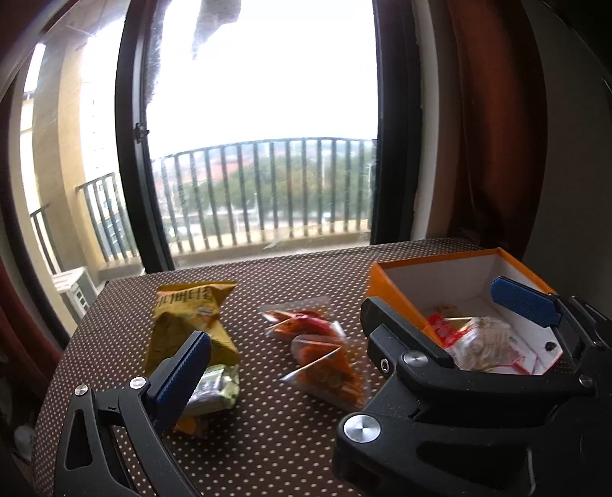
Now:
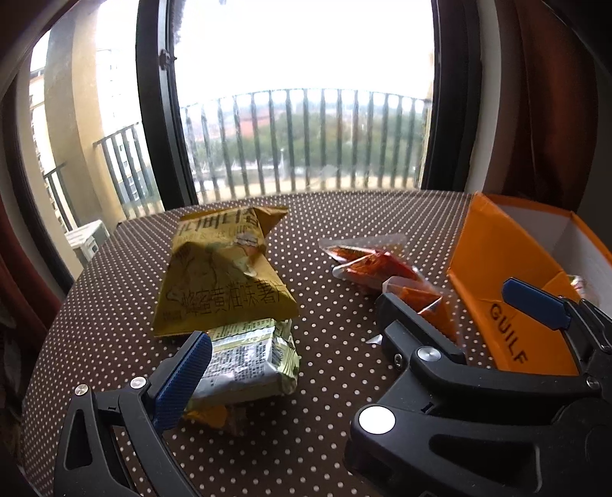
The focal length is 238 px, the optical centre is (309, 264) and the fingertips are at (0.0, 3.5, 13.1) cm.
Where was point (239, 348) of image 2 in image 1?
[201, 382]
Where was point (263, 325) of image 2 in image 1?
[216, 368]
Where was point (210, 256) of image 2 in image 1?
[181, 323]
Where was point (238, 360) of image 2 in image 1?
[200, 388]
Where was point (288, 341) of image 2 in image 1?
[233, 378]
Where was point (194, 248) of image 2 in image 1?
[170, 317]
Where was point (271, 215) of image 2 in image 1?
[222, 290]
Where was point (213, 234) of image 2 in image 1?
[182, 306]
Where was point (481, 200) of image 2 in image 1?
[376, 270]
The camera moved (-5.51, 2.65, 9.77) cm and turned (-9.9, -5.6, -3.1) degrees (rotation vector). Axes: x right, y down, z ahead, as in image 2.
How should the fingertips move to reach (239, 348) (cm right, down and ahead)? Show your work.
Match in image 1: (201, 382)
Lens distortion: too large to triangulate
Estimated depth ≈ 15.2 cm
Right of the camera ≈ -4.8 cm
Down from the camera ≈ 5.8 cm
Offset = (right, down, depth) - fingertips = (-4.8, 5.8, 15.2) - (0.0, 3.5, 13.1) = (-4.8, 2.3, 2.1) cm
Between the fingers? no
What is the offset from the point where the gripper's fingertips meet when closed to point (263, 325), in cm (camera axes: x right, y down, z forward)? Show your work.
Match in image 1: (216, 368)
Lens distortion: too large to triangulate
Estimated depth ≈ 17.6 cm
Right of the camera ≈ -3.5 cm
Down from the camera ≈ 4.7 cm
Offset = (right, down, depth) - fingertips = (-3.5, 4.7, 17.6) - (0.0, 3.5, 13.1) = (-3.5, 1.2, 4.5) cm
Between the fingers? no
